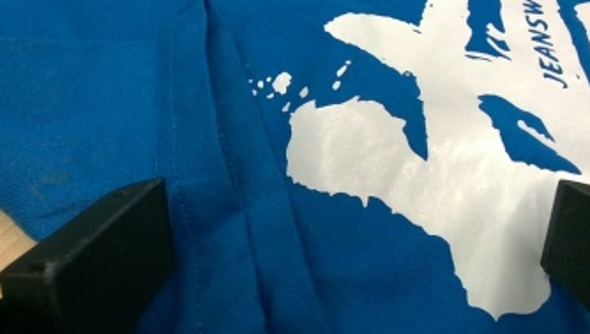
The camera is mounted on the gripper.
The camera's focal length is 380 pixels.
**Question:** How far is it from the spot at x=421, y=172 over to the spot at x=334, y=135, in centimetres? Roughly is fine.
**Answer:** 2 cm

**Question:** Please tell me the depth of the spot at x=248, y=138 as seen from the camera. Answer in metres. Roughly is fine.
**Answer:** 0.10 m

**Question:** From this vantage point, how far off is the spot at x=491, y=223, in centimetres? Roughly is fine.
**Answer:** 8 cm

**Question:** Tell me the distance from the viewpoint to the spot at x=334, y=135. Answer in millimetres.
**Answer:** 97 mm

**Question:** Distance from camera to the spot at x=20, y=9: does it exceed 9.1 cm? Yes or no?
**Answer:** yes

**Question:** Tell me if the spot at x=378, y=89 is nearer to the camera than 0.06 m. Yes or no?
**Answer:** no

